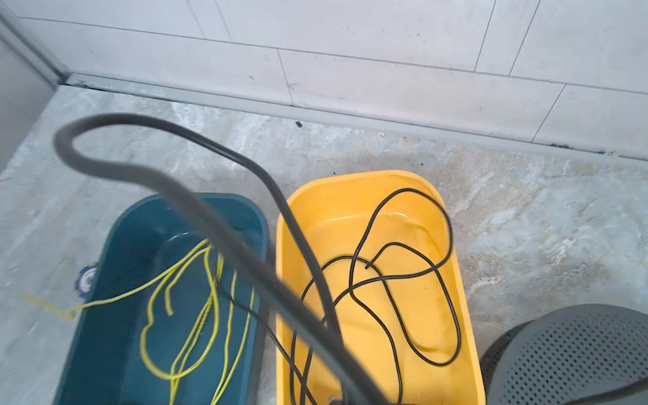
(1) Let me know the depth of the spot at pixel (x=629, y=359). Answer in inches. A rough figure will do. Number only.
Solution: 9
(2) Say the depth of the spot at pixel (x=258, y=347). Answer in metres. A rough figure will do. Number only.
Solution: 0.31
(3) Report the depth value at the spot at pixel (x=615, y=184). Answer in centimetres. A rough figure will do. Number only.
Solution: 36
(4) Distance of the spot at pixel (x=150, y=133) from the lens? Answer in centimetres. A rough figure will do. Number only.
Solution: 50
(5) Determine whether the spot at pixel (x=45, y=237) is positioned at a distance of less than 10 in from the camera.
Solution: no
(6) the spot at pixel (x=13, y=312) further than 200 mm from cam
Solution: yes
